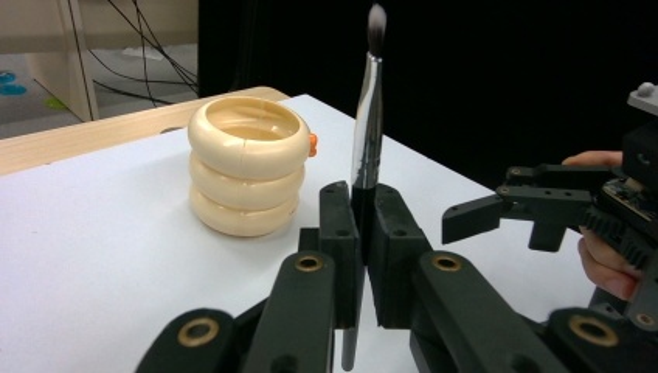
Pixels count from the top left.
Operator: What's the depth to the makeup brush seen at x=368, y=117 (cm)? Digits only.
Robot: 9
Operator: Does the spot at x=95, y=38 fall at a range of less than 270 centimetres from the camera? (Y/N)
Robot: Y
Operator: Taking 20 centimetres as the threshold, is the spot at x=222, y=255 beyond it from the camera? (Y/N)
Robot: Y
